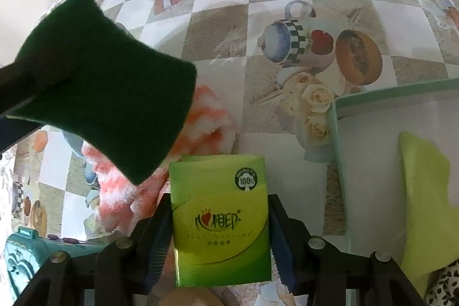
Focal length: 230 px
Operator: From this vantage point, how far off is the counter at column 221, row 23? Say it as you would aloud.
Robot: Twenty centimetres
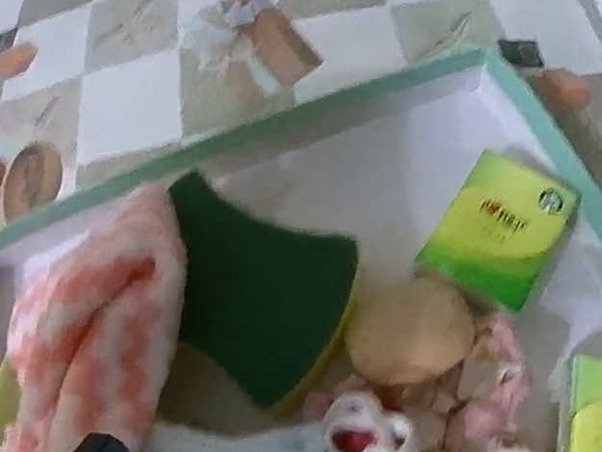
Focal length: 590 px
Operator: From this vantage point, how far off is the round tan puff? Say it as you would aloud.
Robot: Twenty-one centimetres
